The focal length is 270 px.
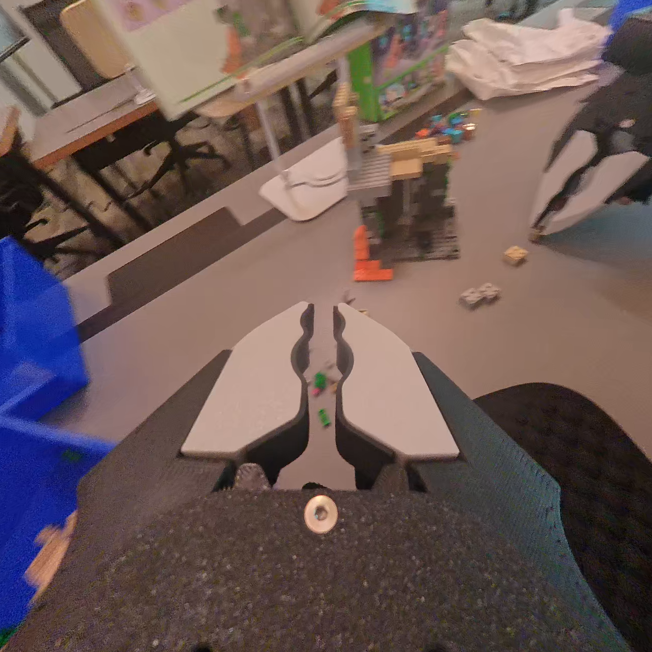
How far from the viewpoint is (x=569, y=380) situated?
0.797 ft

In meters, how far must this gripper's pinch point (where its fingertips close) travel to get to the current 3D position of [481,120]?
0.559

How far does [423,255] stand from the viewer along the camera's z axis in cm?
34.7

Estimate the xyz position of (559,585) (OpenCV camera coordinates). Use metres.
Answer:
(0.038, 0.042, 0.045)

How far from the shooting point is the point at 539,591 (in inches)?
1.62

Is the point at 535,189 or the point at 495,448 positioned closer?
the point at 495,448

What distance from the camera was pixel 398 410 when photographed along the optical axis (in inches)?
2.91

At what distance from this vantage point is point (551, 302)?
283mm

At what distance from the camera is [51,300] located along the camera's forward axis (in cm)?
42.3

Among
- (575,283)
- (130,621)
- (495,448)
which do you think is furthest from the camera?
(575,283)

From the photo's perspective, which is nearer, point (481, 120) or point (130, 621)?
point (130, 621)

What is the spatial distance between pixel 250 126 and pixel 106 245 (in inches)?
58.47

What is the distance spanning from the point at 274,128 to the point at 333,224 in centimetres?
237.3

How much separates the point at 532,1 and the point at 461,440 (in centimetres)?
376.4

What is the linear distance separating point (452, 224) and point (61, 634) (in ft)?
1.384

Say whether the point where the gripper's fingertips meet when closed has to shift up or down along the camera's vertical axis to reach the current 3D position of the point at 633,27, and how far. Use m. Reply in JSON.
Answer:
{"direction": "up", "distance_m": 0.184}

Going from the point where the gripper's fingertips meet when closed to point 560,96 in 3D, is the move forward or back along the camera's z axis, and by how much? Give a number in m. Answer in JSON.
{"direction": "forward", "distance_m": 0.318}

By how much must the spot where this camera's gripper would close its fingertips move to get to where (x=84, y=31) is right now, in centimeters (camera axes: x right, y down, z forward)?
(-92.5, -111.9, 90.4)

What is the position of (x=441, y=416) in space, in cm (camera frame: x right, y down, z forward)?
(3.1, 2.4, 7.3)

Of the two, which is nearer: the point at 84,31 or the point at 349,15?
the point at 349,15

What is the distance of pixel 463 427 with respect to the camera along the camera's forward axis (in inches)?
2.74

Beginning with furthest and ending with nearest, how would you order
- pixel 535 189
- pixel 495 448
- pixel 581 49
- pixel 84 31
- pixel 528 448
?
pixel 84 31 → pixel 581 49 → pixel 535 189 → pixel 528 448 → pixel 495 448

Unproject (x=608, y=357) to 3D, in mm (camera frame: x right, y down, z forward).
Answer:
(254, 28, 246)

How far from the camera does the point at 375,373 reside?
86 mm

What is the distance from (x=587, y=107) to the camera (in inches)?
10.37

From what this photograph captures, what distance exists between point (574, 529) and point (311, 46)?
1.770 feet

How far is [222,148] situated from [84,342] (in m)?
2.530
